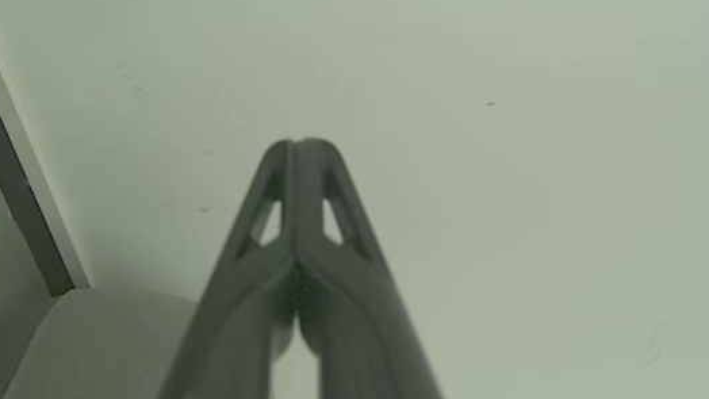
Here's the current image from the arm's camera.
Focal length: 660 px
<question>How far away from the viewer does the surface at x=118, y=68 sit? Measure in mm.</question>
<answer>674 mm or so.</answer>
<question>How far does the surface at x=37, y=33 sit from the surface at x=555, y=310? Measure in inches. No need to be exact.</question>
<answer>roughly 28 in</answer>
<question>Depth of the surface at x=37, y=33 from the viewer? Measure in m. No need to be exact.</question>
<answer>Somewhere near 0.65 m.</answer>
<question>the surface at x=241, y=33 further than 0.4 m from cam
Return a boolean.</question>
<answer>true</answer>
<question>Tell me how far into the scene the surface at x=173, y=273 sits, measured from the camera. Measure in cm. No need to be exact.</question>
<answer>Its depth is about 86 cm.</answer>
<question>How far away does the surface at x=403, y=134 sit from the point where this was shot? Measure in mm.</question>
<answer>The surface at x=403, y=134 sits about 726 mm away.</answer>
